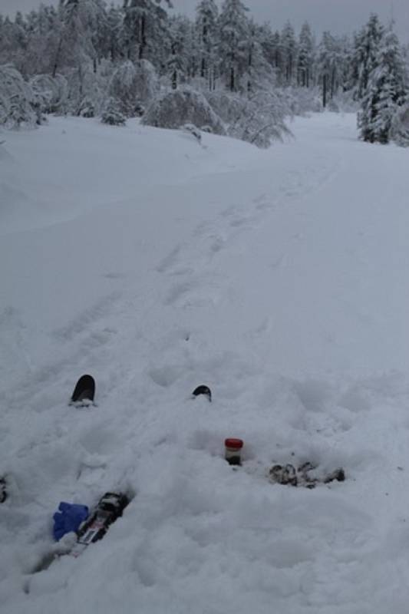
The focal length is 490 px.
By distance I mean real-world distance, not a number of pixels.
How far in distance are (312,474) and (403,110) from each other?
27.3 meters

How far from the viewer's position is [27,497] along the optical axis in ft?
7.78

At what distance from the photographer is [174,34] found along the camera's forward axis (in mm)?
34812

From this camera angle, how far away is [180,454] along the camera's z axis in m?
2.60

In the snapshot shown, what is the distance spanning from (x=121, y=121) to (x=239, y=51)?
20374 mm

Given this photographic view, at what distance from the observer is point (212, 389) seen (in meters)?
3.22

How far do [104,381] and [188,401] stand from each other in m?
0.61

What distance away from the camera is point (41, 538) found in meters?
2.16

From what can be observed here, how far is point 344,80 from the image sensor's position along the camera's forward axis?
178 ft

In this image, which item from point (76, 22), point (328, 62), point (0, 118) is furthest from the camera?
point (328, 62)

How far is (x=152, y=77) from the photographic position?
18281 millimetres

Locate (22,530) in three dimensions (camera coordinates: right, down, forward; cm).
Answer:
(-81, 100, 220)

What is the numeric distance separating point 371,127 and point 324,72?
33.0 meters

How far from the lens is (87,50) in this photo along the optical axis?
833 inches

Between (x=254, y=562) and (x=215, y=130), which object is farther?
(x=215, y=130)

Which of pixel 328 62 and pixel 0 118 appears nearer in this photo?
pixel 0 118

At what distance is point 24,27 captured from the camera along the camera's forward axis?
46.6m

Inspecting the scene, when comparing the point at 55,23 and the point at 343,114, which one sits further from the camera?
the point at 343,114

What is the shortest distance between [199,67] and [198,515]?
152ft

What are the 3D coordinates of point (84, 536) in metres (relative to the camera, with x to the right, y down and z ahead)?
(-0.52, 0.99, 2.12)

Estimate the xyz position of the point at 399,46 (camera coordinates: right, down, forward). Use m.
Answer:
(10.26, -13.71, 25.83)

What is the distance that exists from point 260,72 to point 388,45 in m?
9.38

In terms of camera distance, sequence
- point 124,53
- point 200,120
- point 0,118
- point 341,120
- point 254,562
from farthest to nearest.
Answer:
1. point 341,120
2. point 124,53
3. point 200,120
4. point 0,118
5. point 254,562
